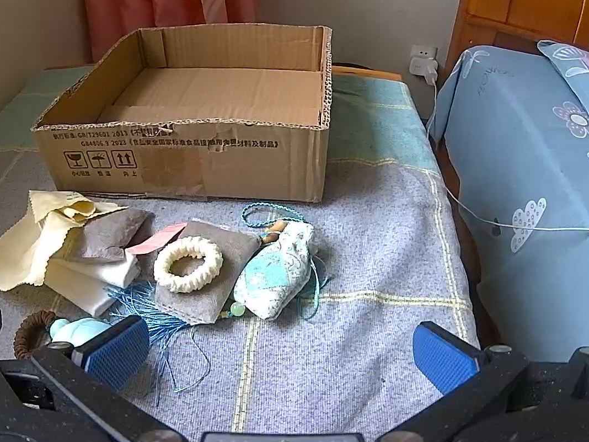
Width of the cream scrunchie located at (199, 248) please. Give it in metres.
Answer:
0.05
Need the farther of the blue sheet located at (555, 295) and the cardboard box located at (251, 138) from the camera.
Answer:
blue sheet
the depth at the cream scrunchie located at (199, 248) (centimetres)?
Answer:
28
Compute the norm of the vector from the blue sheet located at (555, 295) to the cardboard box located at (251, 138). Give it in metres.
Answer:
0.57
